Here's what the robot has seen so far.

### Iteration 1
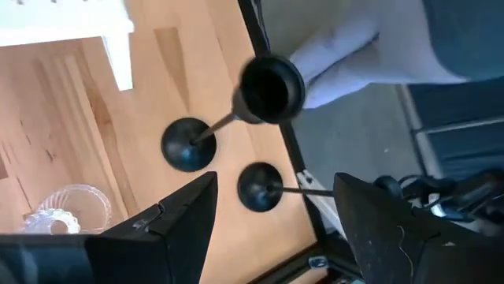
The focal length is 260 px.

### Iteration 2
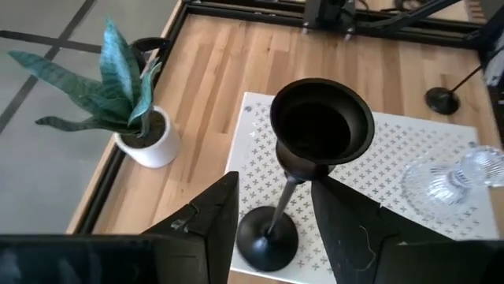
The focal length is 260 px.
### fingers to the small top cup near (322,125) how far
3.3 centimetres.

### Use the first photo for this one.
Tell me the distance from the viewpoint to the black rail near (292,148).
39.1 centimetres.

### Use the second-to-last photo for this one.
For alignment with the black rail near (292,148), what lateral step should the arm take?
4.8 centimetres to the right.

